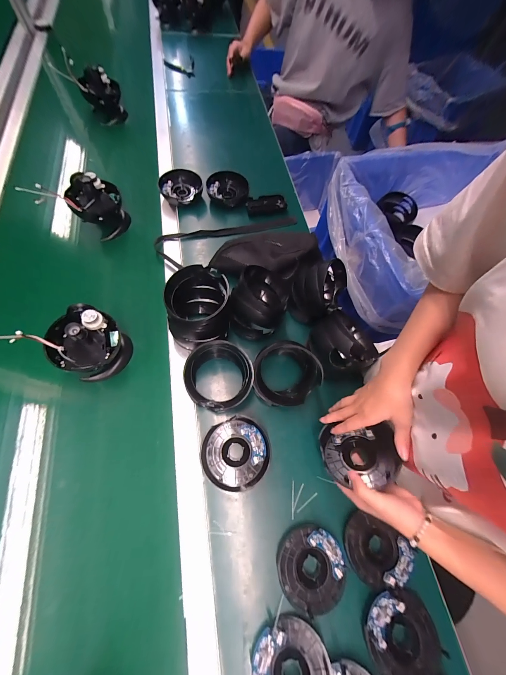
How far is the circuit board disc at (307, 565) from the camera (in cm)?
37.4
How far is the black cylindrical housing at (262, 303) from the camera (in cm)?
50.6
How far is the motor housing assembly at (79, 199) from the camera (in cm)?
59.8
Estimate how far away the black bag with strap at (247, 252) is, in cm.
58.1
